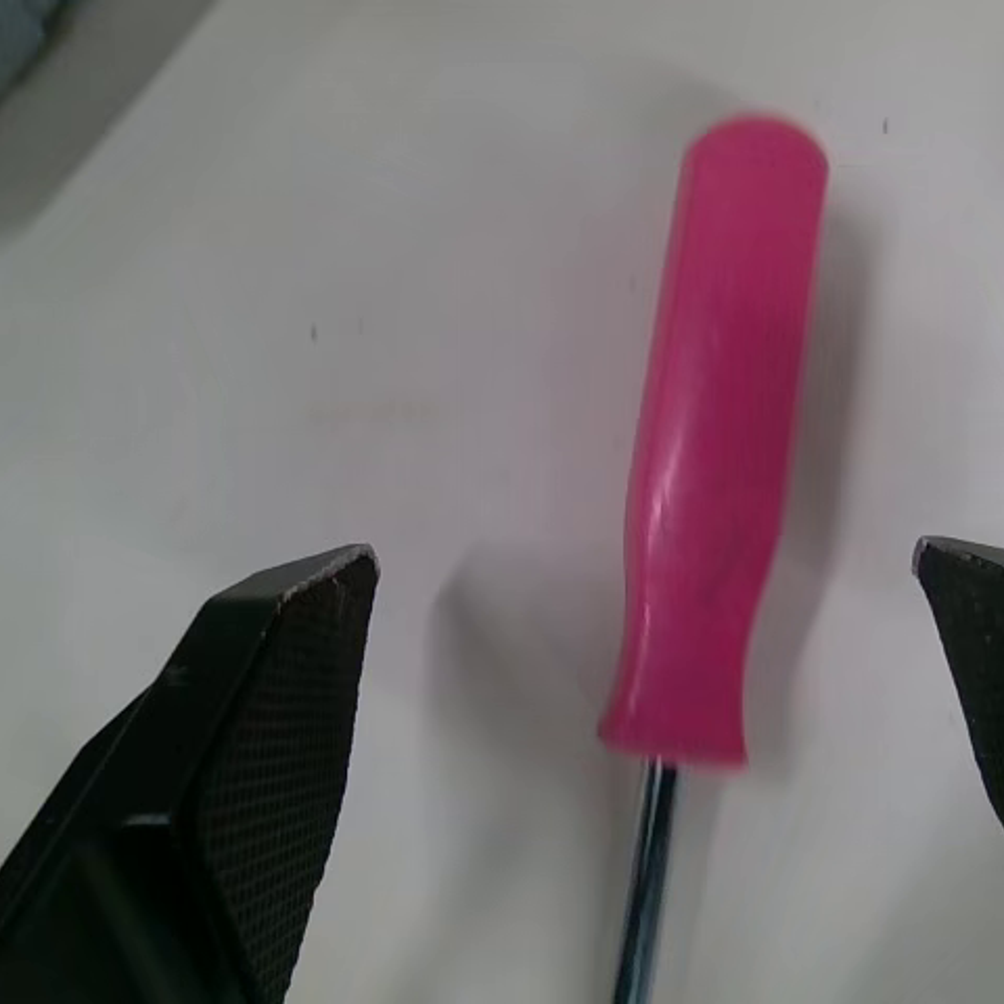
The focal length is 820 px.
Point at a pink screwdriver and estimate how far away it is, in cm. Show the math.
Location: (720, 440)
Edges: (626, 551), (767, 571)
Size in pixels = √((767 − 626)² + (571 − 551)²) = 142 px
Real size ≈ 1.8 cm
Depth = focal length × real size / size in pixels = 820 × 1.8 / 142 = 10.4 cm
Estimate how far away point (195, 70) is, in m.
0.126
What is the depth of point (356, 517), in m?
0.115
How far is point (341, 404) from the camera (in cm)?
11.8
